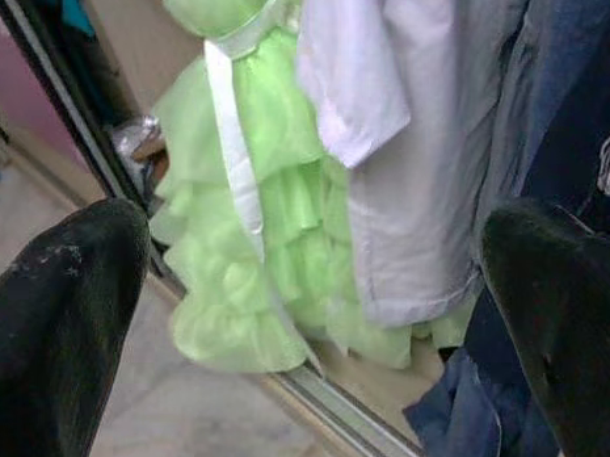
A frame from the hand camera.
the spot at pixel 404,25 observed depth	363 mm
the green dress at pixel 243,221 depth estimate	566 mm
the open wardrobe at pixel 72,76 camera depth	698 mm
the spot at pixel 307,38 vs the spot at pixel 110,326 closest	The spot at pixel 110,326
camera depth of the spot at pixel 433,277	542 mm
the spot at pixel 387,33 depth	321 mm
